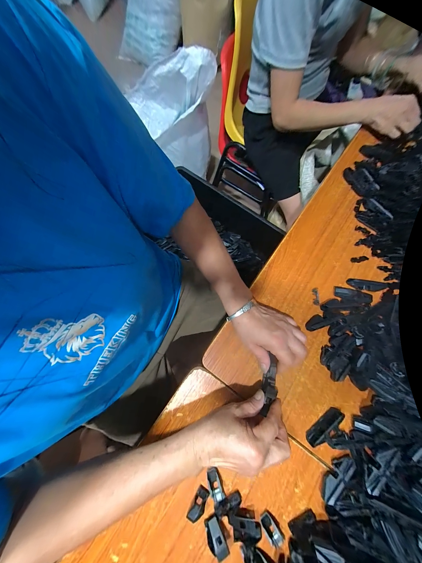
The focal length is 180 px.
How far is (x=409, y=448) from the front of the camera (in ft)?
0.88

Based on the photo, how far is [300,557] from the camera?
10.06 inches

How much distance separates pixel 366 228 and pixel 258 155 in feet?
1.66

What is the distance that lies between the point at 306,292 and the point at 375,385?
0.19 m

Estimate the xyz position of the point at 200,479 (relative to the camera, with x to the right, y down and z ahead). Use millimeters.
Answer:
(-16, 312, 286)

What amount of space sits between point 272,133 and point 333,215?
0.38m

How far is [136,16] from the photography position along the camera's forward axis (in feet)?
4.06

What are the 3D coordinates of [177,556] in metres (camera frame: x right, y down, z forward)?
(-0.048, 0.402, 0.265)

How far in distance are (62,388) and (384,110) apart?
85.4 centimetres

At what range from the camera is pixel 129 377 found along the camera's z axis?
1.086ft

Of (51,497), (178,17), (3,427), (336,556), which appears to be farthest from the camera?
(178,17)

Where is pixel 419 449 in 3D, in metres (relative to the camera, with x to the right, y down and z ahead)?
(0.305, 0.246, 0.266)

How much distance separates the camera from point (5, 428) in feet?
0.50

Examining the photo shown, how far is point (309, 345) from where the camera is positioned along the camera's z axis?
34.5cm

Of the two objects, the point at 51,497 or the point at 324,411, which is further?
the point at 324,411

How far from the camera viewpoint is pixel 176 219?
0.950 ft

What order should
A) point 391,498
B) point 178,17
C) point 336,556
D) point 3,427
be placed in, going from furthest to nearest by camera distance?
point 178,17, point 391,498, point 336,556, point 3,427

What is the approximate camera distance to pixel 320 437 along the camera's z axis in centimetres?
29.2

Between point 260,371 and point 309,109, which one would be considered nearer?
point 260,371

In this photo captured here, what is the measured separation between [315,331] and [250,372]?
0.490 ft

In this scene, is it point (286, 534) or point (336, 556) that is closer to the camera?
point (336, 556)

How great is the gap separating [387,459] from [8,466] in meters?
0.48

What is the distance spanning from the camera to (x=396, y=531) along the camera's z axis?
0.804 feet
